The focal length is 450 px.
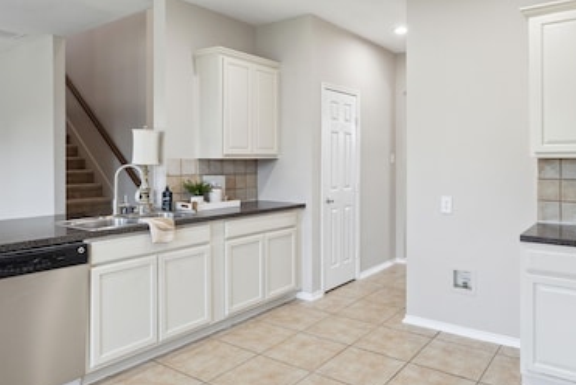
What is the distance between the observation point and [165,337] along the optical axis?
3179mm

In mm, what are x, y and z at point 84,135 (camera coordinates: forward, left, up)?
(6673, 2802, 806)

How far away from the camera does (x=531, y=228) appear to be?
2.53m

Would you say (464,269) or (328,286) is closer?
(464,269)

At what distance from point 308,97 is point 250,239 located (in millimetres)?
1446

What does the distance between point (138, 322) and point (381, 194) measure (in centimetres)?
317

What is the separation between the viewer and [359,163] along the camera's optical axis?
16.0 ft

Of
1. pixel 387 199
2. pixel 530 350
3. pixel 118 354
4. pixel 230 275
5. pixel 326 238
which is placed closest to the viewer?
pixel 530 350

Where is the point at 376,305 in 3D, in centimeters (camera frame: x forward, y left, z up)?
(404, -82, -103)

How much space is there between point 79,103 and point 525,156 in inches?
221

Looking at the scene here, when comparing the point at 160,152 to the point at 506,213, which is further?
the point at 160,152

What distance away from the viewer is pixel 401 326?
3.47 metres

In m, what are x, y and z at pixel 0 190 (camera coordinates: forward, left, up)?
(6.30, 3.65, 0.04)

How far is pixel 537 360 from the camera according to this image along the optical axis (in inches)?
91.5

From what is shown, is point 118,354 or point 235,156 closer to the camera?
point 118,354

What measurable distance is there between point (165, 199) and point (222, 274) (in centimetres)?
75

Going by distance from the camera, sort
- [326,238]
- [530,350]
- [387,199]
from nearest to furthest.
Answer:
[530,350]
[326,238]
[387,199]

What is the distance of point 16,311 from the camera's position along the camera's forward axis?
2.49 meters

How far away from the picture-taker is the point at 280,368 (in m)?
2.91

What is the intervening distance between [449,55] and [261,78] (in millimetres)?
1765

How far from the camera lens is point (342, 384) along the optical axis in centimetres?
266

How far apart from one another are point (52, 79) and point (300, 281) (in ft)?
11.5

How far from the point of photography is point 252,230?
3.81 m
